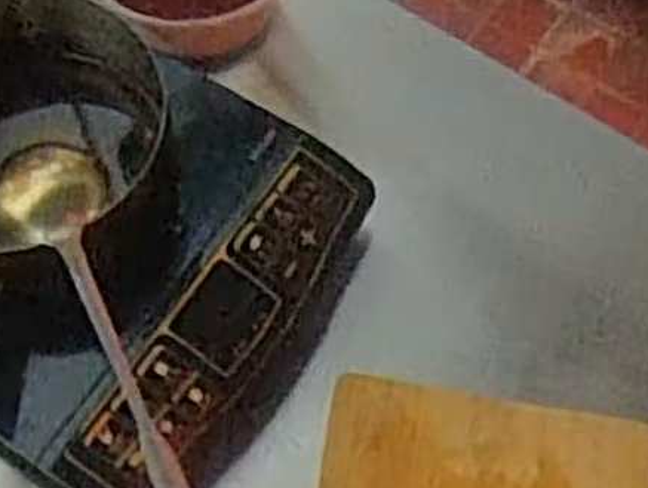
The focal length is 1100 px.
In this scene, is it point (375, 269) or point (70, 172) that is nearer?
point (70, 172)

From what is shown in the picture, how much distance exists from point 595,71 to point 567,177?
0.775 m

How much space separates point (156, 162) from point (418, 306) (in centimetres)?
19.0

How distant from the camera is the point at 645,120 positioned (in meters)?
1.477

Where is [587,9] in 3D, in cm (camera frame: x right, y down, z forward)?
(35.3, -31.4, 147.9)

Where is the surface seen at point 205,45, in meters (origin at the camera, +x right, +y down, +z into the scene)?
(-0.084, -0.140, 0.767)

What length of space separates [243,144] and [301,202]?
0.170 feet

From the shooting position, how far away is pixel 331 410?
66.8cm

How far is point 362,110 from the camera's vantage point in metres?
0.816

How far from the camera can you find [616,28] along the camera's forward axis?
4.840 feet

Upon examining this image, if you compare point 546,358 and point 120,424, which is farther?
point 546,358

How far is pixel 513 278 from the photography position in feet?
2.354

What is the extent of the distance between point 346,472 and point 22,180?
251mm

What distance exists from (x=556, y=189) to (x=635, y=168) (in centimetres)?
5.3

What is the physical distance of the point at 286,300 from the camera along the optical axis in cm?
66.7

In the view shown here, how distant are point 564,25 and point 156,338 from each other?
101.4 cm

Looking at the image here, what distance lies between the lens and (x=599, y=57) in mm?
1485

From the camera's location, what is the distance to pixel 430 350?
27.18 inches

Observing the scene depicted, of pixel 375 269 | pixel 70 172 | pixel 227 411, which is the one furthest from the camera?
pixel 375 269

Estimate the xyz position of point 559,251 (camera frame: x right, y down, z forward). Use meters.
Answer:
(0.153, 0.004, 0.726)

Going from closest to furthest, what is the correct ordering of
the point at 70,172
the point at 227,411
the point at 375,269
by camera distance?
the point at 70,172
the point at 227,411
the point at 375,269

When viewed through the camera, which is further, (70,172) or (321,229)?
(321,229)

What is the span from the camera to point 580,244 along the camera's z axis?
28.61 inches
